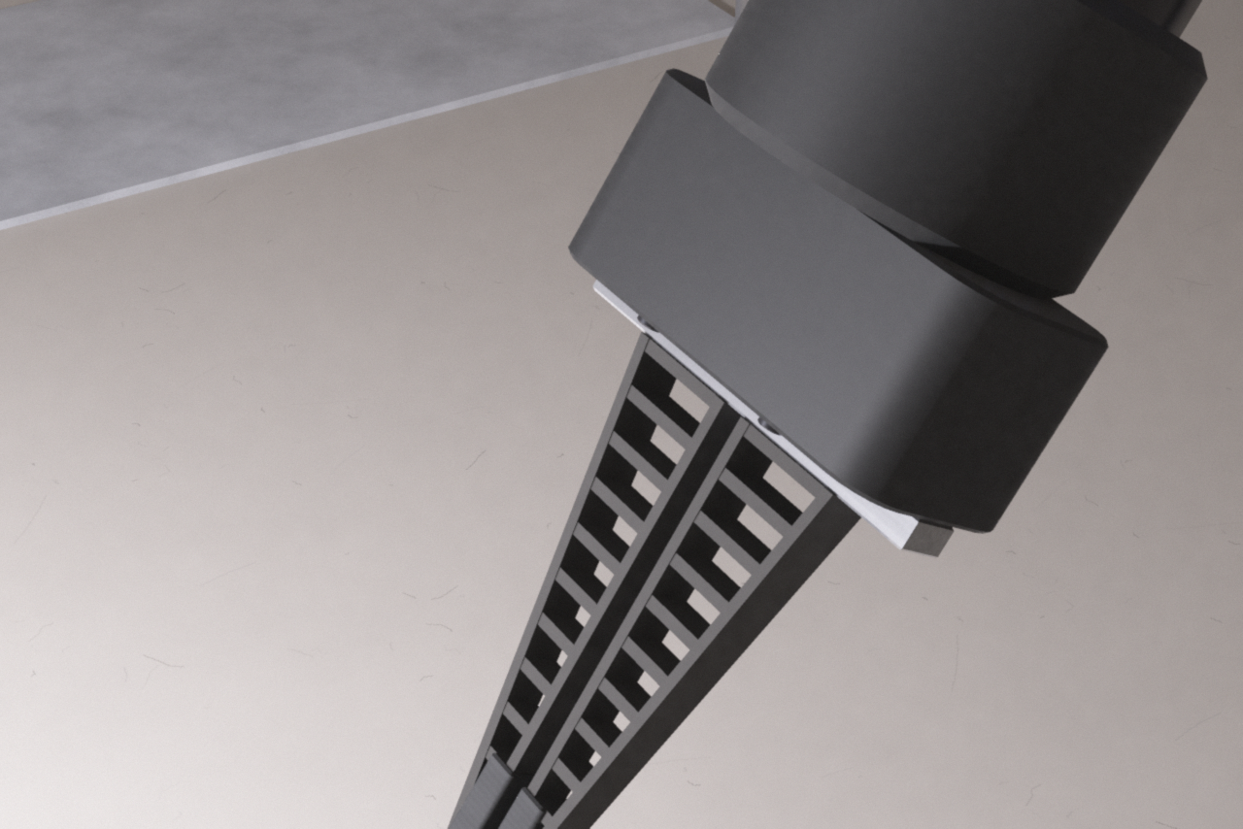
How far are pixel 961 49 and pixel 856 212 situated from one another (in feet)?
0.103

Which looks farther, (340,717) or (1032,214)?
(340,717)

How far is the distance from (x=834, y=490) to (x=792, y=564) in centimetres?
1.6

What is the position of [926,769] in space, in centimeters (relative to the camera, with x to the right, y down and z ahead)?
(12.4, 14.4, 90.6)

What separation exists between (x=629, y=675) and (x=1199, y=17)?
1219 millimetres

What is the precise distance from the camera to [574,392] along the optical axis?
1.125 meters

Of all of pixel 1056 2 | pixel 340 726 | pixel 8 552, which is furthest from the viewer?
pixel 8 552

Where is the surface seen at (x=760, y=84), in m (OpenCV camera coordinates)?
(0.022, -0.051, 0.347)

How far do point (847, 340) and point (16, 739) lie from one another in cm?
64.9

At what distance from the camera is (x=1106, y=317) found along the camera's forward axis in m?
1.191

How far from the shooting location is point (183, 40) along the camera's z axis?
56.62 inches

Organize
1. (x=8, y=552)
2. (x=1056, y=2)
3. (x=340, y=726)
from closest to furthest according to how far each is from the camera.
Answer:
(x=1056, y=2) < (x=340, y=726) < (x=8, y=552)

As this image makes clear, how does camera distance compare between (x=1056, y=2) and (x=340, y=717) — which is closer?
(x=1056, y=2)

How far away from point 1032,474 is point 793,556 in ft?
2.385

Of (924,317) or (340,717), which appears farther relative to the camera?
(340,717)

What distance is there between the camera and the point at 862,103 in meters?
0.336

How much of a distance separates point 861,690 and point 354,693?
0.213 m

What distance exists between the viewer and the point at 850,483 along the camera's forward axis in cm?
34.1

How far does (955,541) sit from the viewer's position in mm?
1030

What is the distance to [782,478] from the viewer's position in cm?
106.8

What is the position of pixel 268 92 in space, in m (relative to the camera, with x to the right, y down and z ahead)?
(-0.217, -0.198, 1.379)

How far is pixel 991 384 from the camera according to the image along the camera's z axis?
34.0cm

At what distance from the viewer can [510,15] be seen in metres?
1.478
